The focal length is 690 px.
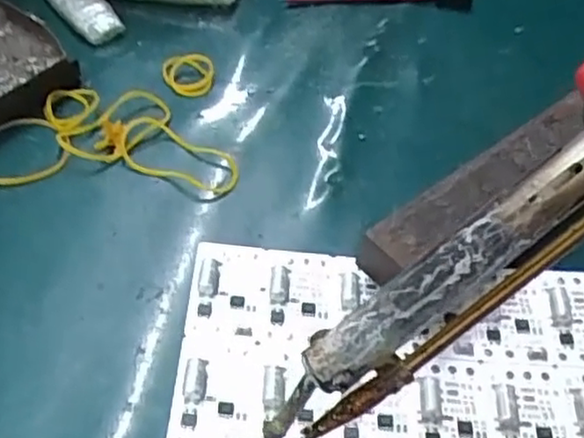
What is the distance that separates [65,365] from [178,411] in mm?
42

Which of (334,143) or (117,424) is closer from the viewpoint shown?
(117,424)

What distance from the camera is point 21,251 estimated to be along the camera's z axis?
0.255 metres

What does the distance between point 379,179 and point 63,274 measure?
0.131 meters

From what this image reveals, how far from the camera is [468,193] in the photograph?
0.256m

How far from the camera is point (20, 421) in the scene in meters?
0.217

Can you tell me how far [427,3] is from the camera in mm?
374

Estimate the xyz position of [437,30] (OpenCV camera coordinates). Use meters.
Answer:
(0.076, -0.099, 0.362)

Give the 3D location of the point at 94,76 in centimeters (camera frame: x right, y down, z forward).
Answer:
(-9.3, -6.7, 32.5)

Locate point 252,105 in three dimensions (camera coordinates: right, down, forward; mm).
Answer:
(-18, -52, 315)

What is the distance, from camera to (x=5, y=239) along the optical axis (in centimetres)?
25.9

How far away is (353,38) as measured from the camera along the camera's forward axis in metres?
0.349

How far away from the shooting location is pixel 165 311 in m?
0.244

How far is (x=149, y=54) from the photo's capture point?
0.336m

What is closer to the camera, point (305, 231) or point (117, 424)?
point (117, 424)

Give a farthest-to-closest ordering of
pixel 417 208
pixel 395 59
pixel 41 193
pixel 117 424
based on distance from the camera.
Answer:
pixel 395 59 > pixel 41 193 > pixel 417 208 > pixel 117 424

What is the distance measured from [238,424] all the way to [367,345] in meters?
0.078

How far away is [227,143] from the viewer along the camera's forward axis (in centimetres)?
29.8

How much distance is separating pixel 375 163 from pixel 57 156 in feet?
0.438

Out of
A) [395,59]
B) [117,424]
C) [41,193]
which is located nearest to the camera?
[117,424]

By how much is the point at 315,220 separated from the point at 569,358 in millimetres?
104

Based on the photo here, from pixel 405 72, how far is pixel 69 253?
0.180 meters

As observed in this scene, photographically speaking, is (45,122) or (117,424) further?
(45,122)
